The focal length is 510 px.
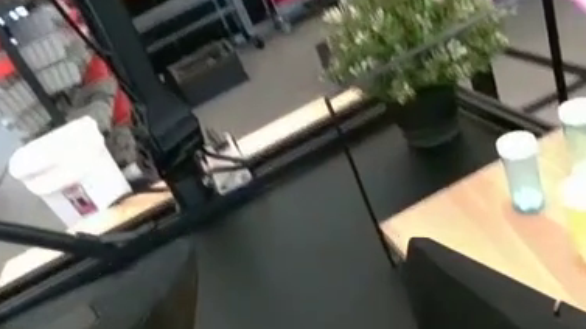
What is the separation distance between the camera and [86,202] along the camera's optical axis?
2.34 meters

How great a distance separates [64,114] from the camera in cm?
254.5

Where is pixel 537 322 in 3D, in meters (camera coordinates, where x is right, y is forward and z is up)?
(0.032, 0.069, -0.021)

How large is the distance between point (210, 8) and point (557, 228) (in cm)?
400.5

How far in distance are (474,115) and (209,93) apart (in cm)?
329.3

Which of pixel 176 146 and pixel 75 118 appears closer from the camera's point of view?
pixel 176 146

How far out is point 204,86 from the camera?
147.26 inches

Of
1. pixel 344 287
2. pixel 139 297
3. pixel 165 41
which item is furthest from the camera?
pixel 165 41

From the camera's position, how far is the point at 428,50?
1.657 ft

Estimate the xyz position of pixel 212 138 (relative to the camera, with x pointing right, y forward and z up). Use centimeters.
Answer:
(-13.0, 79.2, 4.1)

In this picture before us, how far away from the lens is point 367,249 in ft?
1.67

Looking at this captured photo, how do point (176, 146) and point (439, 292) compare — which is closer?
point (439, 292)

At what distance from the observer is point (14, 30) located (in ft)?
7.70

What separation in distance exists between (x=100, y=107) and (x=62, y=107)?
0.21 m

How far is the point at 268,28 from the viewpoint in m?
4.32

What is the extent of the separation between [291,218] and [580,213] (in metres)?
0.33

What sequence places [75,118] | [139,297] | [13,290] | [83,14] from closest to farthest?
[139,297] < [83,14] < [13,290] < [75,118]

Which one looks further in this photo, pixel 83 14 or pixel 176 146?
pixel 176 146

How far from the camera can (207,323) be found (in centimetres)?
50.4

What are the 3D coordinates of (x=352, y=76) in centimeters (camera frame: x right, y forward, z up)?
(6.1, 54.2, 9.3)

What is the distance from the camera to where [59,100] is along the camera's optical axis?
2579mm

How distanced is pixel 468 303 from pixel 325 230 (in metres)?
0.48

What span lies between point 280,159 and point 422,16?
286 millimetres
